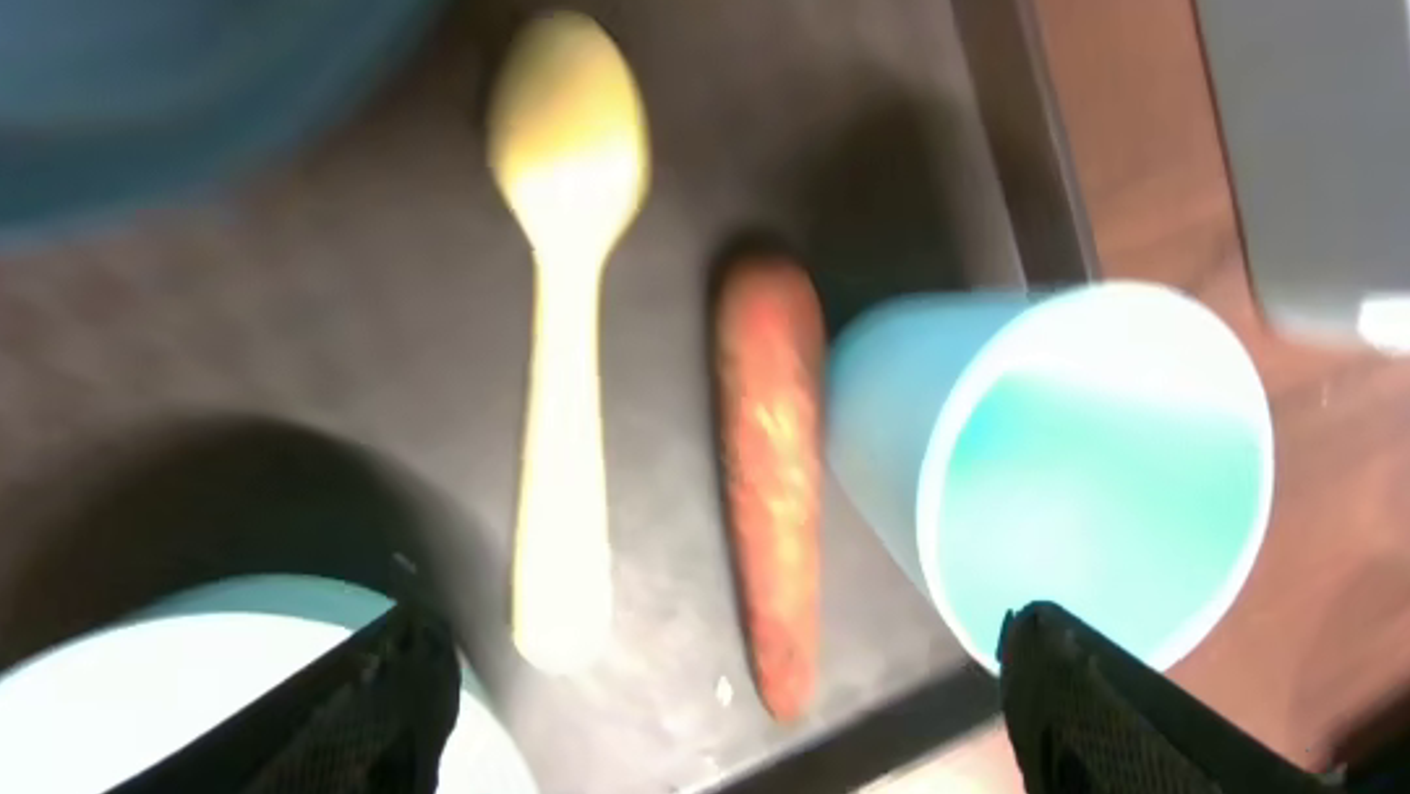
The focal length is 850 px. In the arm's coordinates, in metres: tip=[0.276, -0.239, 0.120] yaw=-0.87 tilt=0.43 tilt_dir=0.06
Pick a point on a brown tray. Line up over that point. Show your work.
Brown tray: at (126, 366)
Going straight down, the gripper lands at: (594, 422)
Error right in the picture ≈ -0.104 m
Error up in the picture ≈ 0.016 m
Picture right, in the arm's axes = (cos(yaw), sin(yaw)) = (cos(-0.87), sin(-0.87)) = (0.645, -0.764)
Picture up, in the arm's axes = (-sin(yaw), cos(yaw)) = (0.764, 0.645)
Move = error right * picture right + error up * picture up = -0.104 * (0.645, -0.764) + 0.016 * (0.764, 0.645) = (-0.055, 0.090) m
Target = tip + move = (0.276, -0.239) + (-0.055, 0.090) = (0.221, -0.149) m
Length of the move = sqrt((-0.055)^2 + 0.090^2) = 0.105 m
Lined up to begin with (within 0.02 m)? 0.105 >= 0.02, so no
